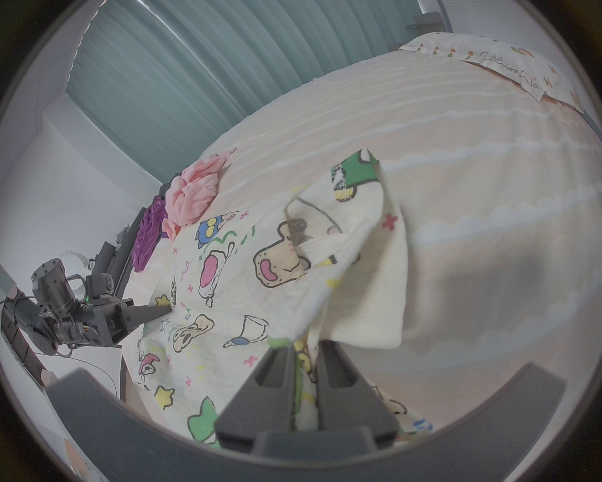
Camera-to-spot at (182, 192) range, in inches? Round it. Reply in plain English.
I'd say 12 inches.
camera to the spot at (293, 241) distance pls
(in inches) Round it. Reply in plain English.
Around 3 inches.
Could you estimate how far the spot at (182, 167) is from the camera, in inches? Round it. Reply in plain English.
Looks like 65 inches.
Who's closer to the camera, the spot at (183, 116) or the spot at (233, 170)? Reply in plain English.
The spot at (233, 170) is closer to the camera.
